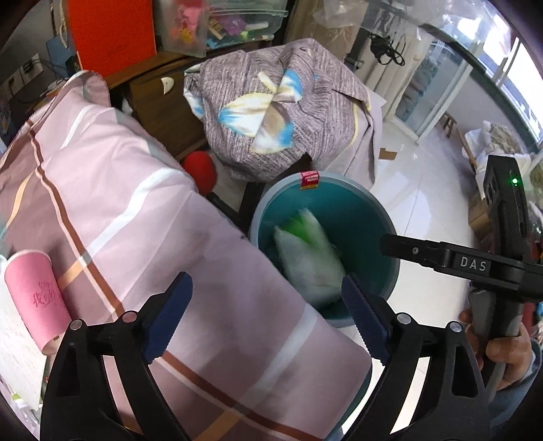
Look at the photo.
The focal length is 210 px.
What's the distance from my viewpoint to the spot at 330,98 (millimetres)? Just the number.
347
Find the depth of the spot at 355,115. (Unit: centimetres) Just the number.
37.5
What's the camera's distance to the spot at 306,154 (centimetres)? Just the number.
31.9
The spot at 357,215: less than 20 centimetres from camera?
no
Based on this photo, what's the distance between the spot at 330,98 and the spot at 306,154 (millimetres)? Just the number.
152
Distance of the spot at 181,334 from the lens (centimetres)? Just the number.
13.8
